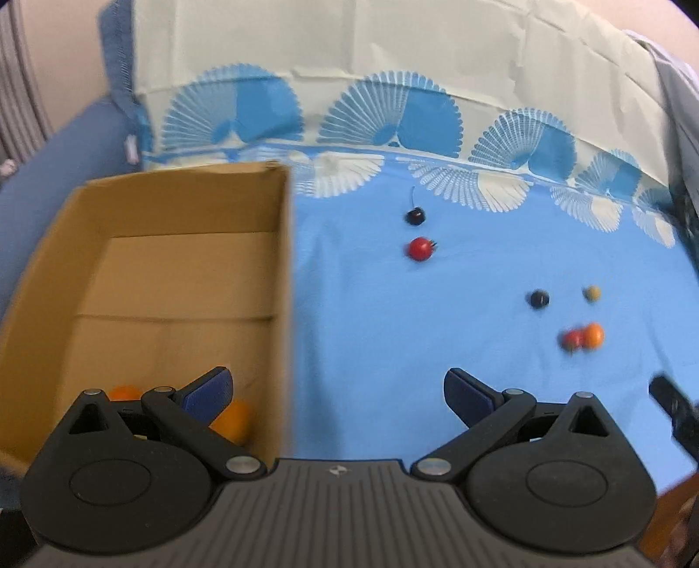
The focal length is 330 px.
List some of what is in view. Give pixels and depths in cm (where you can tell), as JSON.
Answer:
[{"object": "dark cherry", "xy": [415, 216], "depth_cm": 45.4}, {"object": "cardboard box", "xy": [280, 270]}, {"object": "dark berry", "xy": [538, 299], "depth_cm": 38.9}, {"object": "yellowish fruit", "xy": [593, 292], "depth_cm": 39.4}, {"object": "red fruit", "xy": [420, 248], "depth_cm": 41.5}]

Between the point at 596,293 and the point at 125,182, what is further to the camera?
the point at 596,293

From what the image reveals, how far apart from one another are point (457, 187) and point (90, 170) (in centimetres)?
60.6

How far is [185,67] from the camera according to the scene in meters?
0.415

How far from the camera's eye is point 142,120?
1.509 ft

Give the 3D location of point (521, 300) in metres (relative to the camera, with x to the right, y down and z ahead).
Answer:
(0.248, 0.012, 0.398)

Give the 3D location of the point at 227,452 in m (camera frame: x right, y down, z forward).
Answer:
(-0.025, 0.036, 0.063)

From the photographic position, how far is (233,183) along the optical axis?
338 mm

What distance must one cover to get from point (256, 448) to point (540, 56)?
0.755 metres

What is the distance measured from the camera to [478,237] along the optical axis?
0.461 meters

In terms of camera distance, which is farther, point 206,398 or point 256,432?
point 256,432

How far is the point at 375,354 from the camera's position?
347 millimetres

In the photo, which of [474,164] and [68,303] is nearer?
[68,303]

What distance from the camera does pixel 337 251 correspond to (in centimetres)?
42.7

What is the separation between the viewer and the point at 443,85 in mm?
472

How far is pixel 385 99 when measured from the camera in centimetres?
48.9

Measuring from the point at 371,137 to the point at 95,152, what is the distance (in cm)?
47.7

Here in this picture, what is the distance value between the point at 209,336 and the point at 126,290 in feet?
0.438
